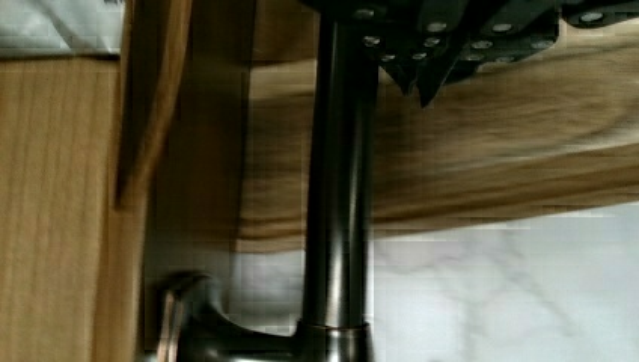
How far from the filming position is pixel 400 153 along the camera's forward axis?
0.738ft

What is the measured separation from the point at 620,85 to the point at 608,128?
0.071 ft

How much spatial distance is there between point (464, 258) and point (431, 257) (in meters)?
0.016

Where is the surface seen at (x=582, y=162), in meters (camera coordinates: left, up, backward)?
(-0.121, 0.007, -0.221)

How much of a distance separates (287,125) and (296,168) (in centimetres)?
2.1

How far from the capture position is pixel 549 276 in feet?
0.745

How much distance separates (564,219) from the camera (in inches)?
9.00

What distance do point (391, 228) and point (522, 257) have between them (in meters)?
0.066

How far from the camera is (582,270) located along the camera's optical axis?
8.92 inches

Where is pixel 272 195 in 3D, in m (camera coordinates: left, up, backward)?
(0.026, -0.009, -0.223)

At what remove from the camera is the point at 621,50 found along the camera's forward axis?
222 mm

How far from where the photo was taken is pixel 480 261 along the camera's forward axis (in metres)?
0.228

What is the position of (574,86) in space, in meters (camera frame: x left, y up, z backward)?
(-0.118, 0.043, -0.222)

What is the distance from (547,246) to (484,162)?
0.172 feet

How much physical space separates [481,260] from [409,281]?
1.45 inches

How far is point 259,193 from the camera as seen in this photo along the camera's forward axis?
0.731ft

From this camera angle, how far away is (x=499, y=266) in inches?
8.98

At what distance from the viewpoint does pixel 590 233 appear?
0.746ft
